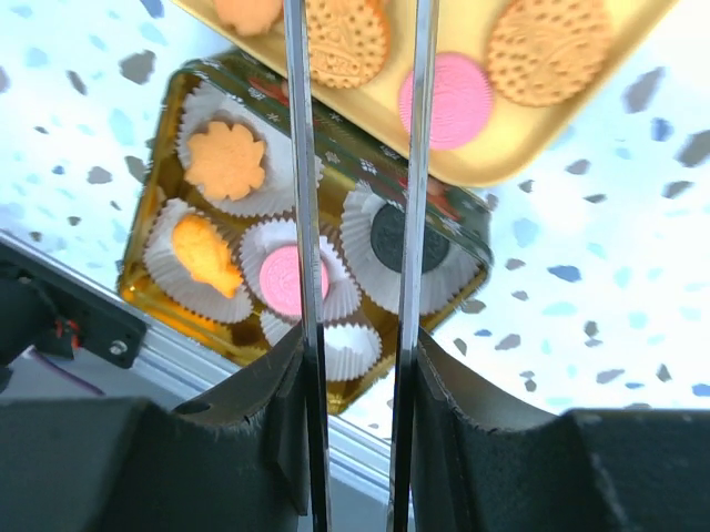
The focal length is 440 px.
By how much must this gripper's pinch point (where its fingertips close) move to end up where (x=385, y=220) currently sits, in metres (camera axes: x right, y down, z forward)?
(0.013, -0.047, 0.094)

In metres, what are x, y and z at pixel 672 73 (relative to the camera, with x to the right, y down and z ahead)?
(0.135, -0.087, 0.188)

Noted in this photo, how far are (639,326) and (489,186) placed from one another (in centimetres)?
14.0

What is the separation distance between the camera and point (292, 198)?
236 millimetres

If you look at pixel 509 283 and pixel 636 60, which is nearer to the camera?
pixel 636 60

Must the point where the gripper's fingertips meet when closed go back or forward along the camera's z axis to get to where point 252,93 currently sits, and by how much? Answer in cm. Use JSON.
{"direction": "forward", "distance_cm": 3.9}

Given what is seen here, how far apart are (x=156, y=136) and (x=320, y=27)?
0.090 m

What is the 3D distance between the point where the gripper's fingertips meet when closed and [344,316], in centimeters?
12.4

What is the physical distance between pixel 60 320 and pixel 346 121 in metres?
0.321

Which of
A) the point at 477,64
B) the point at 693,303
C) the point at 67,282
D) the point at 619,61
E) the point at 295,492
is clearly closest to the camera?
the point at 295,492

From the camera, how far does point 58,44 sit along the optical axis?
24.3 cm

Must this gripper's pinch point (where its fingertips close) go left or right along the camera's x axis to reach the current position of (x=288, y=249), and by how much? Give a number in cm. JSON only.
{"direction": "left", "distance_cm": 4.4}

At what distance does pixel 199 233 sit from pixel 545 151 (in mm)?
207

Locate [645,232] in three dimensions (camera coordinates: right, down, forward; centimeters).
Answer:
(15.1, -2.2, 23.2)

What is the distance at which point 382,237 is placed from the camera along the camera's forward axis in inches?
9.84

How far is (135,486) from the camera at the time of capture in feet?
0.105

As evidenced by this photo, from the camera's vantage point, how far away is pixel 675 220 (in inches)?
8.86

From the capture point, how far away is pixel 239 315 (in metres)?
0.302

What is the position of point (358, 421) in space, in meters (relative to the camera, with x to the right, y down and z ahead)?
(-0.004, 0.134, 0.391)

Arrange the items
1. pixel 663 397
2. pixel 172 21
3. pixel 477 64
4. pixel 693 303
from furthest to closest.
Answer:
pixel 663 397 → pixel 693 303 → pixel 172 21 → pixel 477 64

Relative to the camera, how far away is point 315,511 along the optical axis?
0.110 metres

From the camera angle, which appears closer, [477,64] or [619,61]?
[619,61]

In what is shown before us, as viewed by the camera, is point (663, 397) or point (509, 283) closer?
point (509, 283)

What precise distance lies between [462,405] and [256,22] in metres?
0.191

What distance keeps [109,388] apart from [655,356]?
1.593 ft

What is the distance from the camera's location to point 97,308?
0.360m

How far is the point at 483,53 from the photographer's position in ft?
0.644
